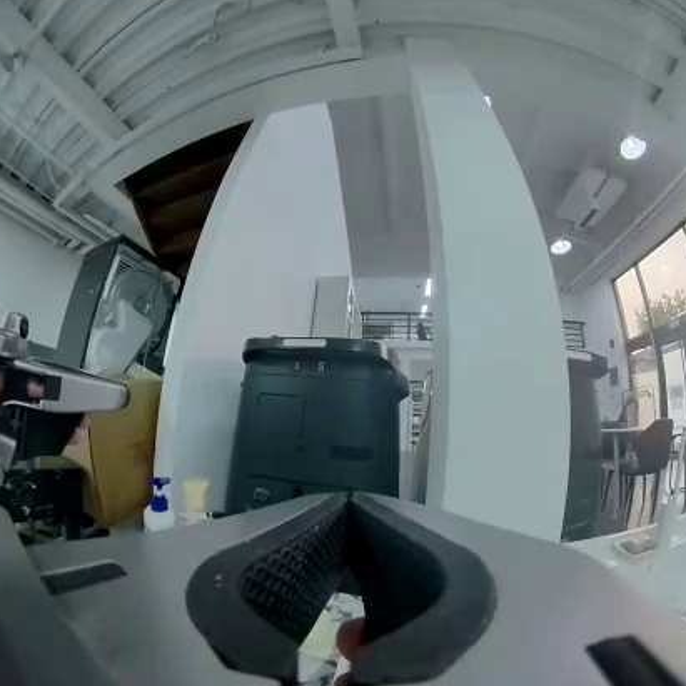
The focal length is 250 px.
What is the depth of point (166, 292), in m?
1.551
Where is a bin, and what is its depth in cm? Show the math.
Location: (312, 421)
Edges: (237, 420), (399, 435)
Size in pixels = sqrt((399 - 237)^2 + (435 - 420)^2) = 163 px
Actual size: about 52.4 cm
Distance = focal length * actual size / size in pixels = 250 * 52.4 / 163 = 80.4 cm
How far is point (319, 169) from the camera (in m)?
1.942
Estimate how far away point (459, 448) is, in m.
0.358
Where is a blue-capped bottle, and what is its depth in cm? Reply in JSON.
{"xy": [157, 503], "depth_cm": 35.1}
